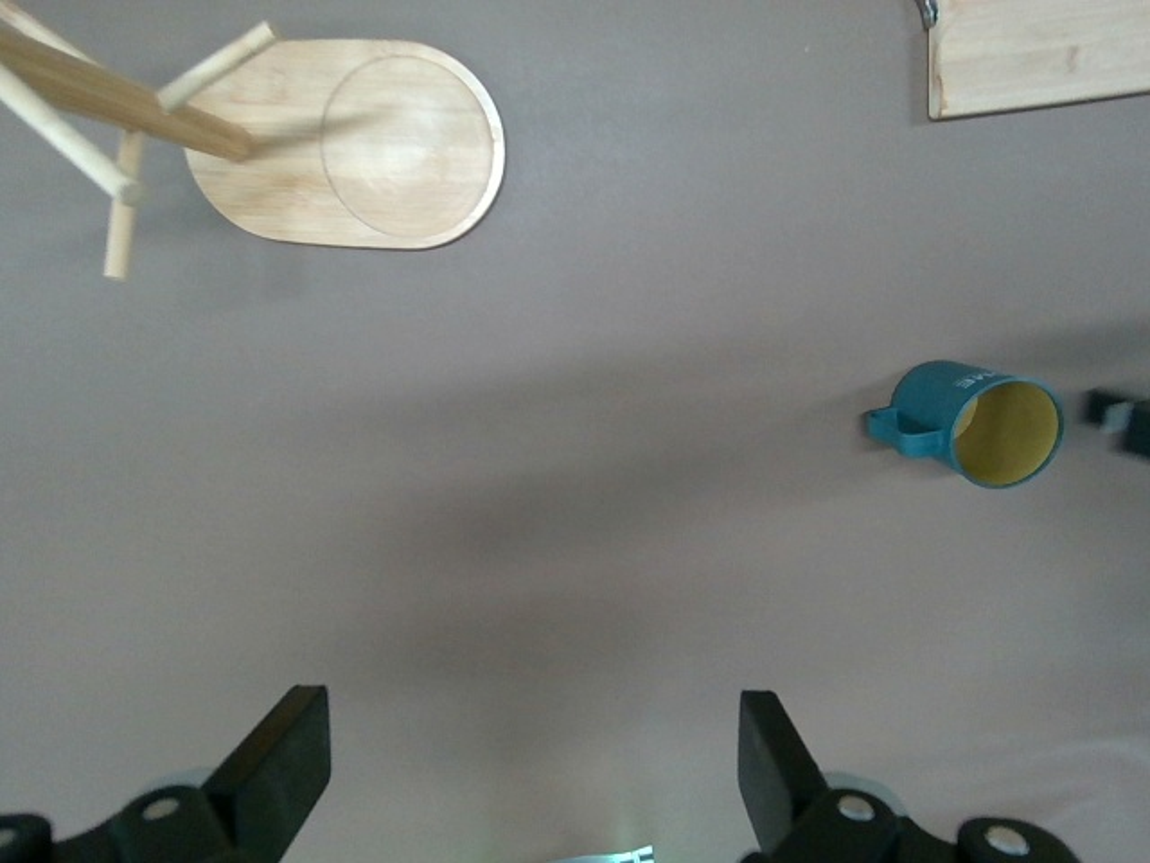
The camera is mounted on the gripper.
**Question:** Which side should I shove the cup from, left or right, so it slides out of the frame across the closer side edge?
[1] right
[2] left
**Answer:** [2]

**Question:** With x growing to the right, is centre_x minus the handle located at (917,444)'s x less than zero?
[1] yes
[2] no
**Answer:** [1]

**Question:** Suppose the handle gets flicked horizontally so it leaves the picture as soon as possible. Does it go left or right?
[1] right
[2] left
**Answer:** [1]

